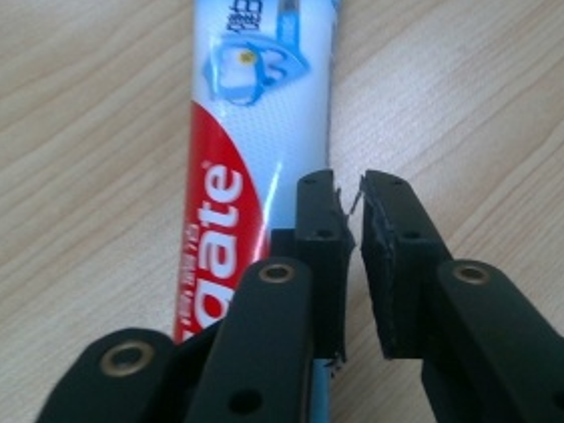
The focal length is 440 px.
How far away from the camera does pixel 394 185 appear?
101 mm

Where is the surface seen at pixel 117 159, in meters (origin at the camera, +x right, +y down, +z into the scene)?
(-0.055, -0.018, 0.154)

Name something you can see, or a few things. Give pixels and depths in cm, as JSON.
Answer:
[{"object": "toothpaste tube", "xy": [245, 145], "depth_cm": 12.3}]

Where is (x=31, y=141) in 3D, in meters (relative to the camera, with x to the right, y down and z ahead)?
(-0.086, -0.024, 0.158)

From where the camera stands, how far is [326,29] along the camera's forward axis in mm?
147

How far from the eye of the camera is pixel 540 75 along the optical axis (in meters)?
0.156

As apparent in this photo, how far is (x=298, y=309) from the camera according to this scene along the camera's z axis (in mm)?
67

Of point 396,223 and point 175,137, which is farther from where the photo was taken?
point 175,137

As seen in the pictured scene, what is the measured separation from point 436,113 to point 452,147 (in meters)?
0.014

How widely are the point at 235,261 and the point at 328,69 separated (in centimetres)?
7.2

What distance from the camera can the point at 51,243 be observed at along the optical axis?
14.5 centimetres

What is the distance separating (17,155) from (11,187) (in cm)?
1.2

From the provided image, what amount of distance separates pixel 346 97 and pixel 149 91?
0.071 metres

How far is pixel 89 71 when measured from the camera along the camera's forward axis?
16.6cm

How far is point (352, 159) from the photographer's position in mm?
148

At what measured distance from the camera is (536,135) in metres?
0.147

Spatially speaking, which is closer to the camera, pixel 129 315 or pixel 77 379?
pixel 77 379

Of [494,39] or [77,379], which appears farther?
[494,39]
